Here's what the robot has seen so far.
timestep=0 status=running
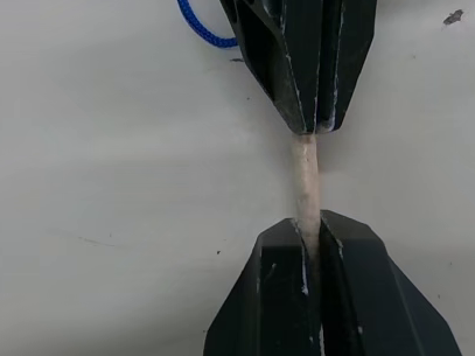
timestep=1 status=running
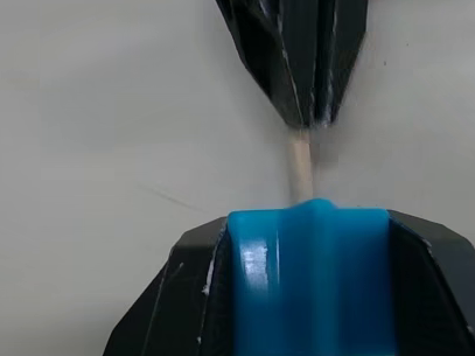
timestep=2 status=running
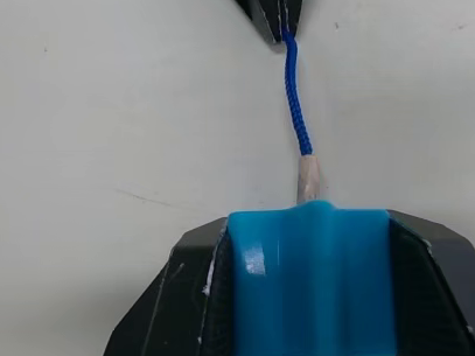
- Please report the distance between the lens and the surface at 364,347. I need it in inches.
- 3 in
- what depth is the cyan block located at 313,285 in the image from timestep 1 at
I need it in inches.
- 3 in
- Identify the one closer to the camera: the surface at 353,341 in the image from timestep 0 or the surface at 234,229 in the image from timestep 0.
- The surface at 353,341 in the image from timestep 0
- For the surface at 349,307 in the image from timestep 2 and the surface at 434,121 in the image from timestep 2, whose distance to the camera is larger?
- The surface at 434,121 in the image from timestep 2
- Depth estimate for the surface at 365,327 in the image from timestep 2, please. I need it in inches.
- 3 in
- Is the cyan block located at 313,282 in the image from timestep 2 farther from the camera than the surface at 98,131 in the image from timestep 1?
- No
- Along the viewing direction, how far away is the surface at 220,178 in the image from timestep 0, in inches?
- 4 in
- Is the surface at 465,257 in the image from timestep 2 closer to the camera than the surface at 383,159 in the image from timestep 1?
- Yes
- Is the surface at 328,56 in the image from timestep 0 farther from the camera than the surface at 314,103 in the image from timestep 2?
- No
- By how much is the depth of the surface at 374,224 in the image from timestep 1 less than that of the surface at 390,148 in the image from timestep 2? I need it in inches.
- 1 in
